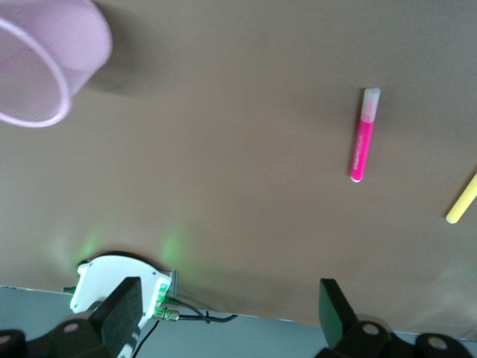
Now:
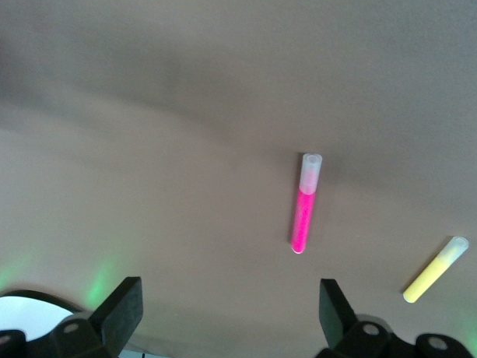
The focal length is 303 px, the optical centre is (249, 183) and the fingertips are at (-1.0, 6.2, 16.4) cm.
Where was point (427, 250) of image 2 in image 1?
[466, 170]
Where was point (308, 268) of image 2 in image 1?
[364, 198]
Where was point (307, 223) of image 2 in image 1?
[366, 150]
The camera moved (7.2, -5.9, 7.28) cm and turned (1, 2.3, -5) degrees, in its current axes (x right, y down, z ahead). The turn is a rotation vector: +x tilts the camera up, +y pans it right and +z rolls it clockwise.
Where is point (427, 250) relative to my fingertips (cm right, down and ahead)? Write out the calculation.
Match in image 1: (466, 170)
Lens distortion: small
With the camera's turn undone = (466, 170) rotated by (-1, -2.3, 5) degrees = (448, 193)
Shift in y = 193 − 250 = -57 px
Pixels from centre = 193 − 183 = 10 px
Depth = (focal length × move down − pixels from centre × move ahead) ÷ shift = (303 × (-5.9) − 10 × 7.28) ÷ (-57) = (-1787.7 − 72.8) ÷ (-57) = -1860.5 ÷ (-57) = 32.6 cm
Right of the camera ≈ 19.4 cm
Down from the camera ≈ 7.4 cm
From the fingertips = (right, down, depth) − fingertips = (19.4, 7.4, 32.6) − (-1.0, 6.2, 16.4) = (20.4, 1.2, 16.2) cm
Would the fingertips close on that exact spot? no
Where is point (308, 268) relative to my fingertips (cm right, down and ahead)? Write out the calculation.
Match in image 1: (364, 198)
Lens distortion: small
With the camera's turn undone = (364, 198) rotated by (-1, -2.3, 5) degrees = (348, 212)
Shift in y = 212 − 268 = -56 px
Pixels from centre = 212 − 183 = 29 px
Depth = (focal length × move down − pixels from centre × move ahead) ÷ shift = (303 × (-5.9) − 29 × 7.28) ÷ (-56) = (-1787.7 − 211.12) ÷ (-56) = -1998.82 ÷ (-56) = 35.7 cm
Right of the camera ≈ 7.0 cm
Down from the camera ≈ 10.2 cm
From the fingertips = (right, down, depth) − fingertips = (7.0, 10.2, 35.7) − (-1.0, 6.2, 16.4) = (8.0, 4.0, 19.3) cm
Would the fingertips close on that exact spot? no
